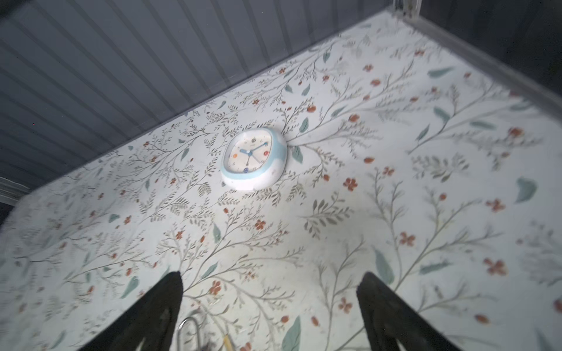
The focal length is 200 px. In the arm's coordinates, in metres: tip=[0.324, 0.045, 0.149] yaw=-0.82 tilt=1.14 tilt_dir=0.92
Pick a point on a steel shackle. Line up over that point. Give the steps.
Steel shackle: pixel (188, 325)
Spot straight below the gripper: (318, 305)
Offset right in the image ≈ -0.159 m
Offset up in the image ≈ -0.013 m
Image right, in the arm's axes = (cos(yaw), sin(yaw)) = (cos(-0.82), sin(-0.82)) = (0.682, -0.731)
Image up, in the arm's axes = (-sin(yaw), cos(yaw)) = (0.731, 0.682)
Move = offset right * image right + offset up * image up = -0.159 * (0.682, -0.731) + (-0.013) * (0.731, 0.682) = (-0.118, 0.107) m
Target = tip + move = (0.324, 0.045) + (-0.118, 0.107) = (0.206, 0.152) m
Length of the move = sqrt((-0.118)^2 + 0.107^2) = 0.159 m
Lined up already (within 0.02 m)? 0.159 >= 0.02, so no
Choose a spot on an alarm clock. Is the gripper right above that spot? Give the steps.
Alarm clock: pixel (254, 158)
Spot straight below the gripper: (318, 305)
Offset right in the image ≈ -0.063 m
Offset up in the image ≈ 0.173 m
Image right, in the arm's axes = (cos(yaw), sin(yaw)) = (cos(-0.82), sin(-0.82)) = (0.682, -0.731)
Image up, in the arm's axes = (-sin(yaw), cos(yaw)) = (0.731, 0.682)
Move = offset right * image right + offset up * image up = -0.063 * (0.682, -0.731) + 0.173 * (0.731, 0.682) = (0.083, 0.164) m
Target = tip + move = (0.324, 0.045) + (0.083, 0.164) = (0.407, 0.209) m
Length of the move = sqrt(0.083^2 + 0.164^2) = 0.184 m
Lined up (within 0.02 m)? 0.184 >= 0.02, so no
